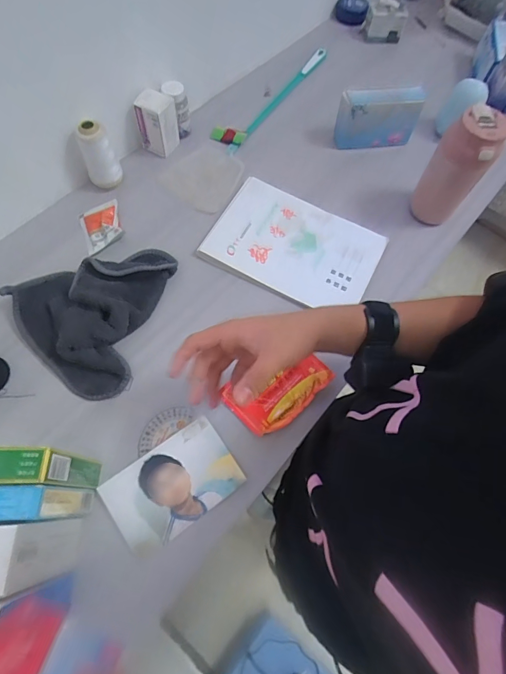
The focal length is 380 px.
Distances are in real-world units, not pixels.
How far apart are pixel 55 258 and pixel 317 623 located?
605mm

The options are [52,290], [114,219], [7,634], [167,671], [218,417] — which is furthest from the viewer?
[167,671]

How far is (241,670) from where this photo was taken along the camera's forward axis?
1.015 meters

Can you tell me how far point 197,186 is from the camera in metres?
0.669

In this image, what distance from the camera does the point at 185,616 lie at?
3.582 feet

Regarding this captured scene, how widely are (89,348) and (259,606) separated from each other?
1.024 meters

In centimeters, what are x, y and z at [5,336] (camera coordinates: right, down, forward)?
(-34.3, -0.1, 53.9)

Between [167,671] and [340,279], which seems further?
[167,671]

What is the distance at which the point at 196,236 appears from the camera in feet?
2.073

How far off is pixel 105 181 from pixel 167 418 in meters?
0.398

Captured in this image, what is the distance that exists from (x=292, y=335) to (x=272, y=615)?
109.4 centimetres

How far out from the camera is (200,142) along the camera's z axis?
2.302 feet

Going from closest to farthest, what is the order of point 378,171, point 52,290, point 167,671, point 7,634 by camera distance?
point 7,634
point 52,290
point 378,171
point 167,671

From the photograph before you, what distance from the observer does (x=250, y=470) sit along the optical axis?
488 millimetres

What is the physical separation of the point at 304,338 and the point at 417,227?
397 millimetres

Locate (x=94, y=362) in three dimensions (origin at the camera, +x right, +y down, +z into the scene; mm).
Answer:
(-208, 33, 510)

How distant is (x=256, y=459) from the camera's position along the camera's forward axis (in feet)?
1.613

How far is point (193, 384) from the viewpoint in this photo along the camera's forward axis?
0.395 meters

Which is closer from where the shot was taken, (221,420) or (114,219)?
(221,420)

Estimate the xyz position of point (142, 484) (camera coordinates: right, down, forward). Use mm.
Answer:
(-133, 177, 466)

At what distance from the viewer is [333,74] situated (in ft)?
2.814

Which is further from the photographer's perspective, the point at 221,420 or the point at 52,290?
the point at 52,290

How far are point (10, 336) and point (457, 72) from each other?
1020 millimetres
